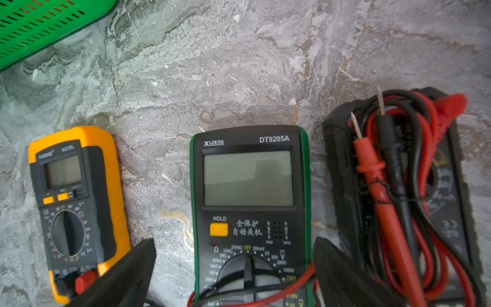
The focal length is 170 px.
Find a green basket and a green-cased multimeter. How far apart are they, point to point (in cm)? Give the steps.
Green basket: at (36, 23), depth ~ 16.0 cm
Green-cased multimeter: at (249, 163), depth ~ 12.5 cm
Gap across the image ~ 23.0 cm
Depth gap = 16.0 - 12.5 = 3.5 cm
Straight-line distance = sqrt(gap across the image**2 + depth gap**2) = sqrt(23.0**2 + 3.5**2) = 23.3 cm
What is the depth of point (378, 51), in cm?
13.3
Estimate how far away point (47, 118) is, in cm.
19.8
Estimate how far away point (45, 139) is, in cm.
15.7
